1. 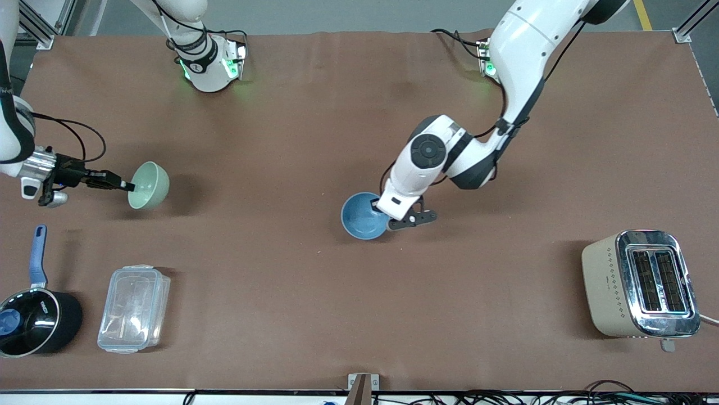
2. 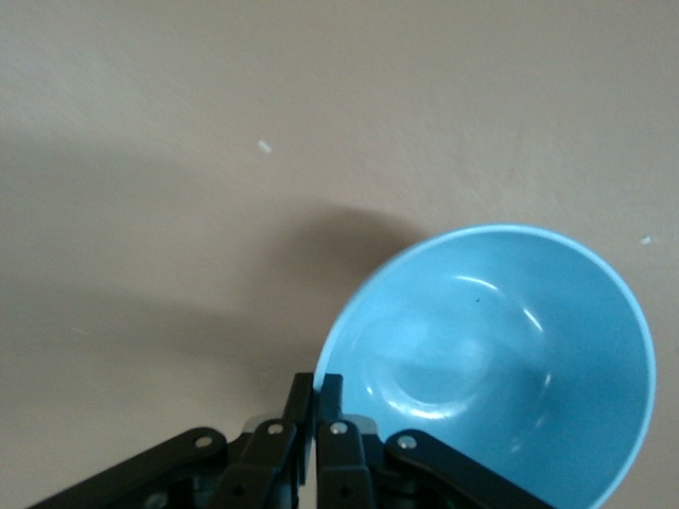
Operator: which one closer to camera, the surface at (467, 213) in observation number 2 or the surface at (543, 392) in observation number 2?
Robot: Pretty sure it's the surface at (543, 392) in observation number 2.
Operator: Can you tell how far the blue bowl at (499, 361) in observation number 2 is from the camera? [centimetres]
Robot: It's 19.9 cm away.
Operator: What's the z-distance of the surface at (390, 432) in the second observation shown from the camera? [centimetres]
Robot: 19.1 cm.
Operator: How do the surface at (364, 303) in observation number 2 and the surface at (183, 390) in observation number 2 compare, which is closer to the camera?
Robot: The nearer one is the surface at (364, 303) in observation number 2.
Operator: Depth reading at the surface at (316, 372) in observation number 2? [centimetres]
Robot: About 14.8 cm from the camera.
